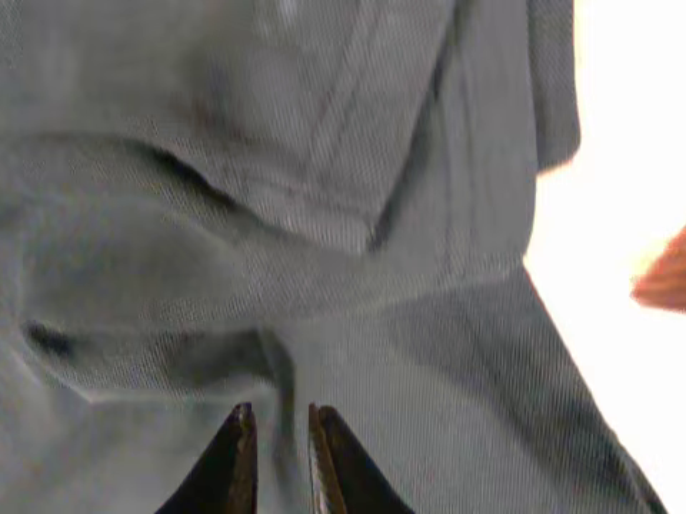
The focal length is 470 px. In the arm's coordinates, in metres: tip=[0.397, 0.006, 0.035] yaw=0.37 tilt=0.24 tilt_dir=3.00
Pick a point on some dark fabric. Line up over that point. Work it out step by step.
Dark fabric: at (99, 290)
Going straight down, the gripper lands at: (323, 334)
Offset right in the picture ≈ -0.070 m
Offset up in the picture ≈ 0.008 m
Picture right, in the arm's axes = (cos(yaw), sin(yaw)) = (cos(0.37), sin(0.37)) = (0.932, 0.362)
Picture up, in the arm's axes = (-sin(yaw), cos(yaw)) = (-0.362, 0.932)
Move = offset right × picture right + offset up × picture up = -0.070 × (0.932, 0.362) + 0.008 × (-0.362, 0.932) = (-0.068, -0.018) m
New position = tip + move = (0.397, 0.006) + (-0.068, -0.018) = (0.329, -0.012) m
Length of the move = √((-0.068)² + (-0.018)²) = 0.070 m
Lined up already (within 0.02 m)? 0.070 ≥ 0.02, so no
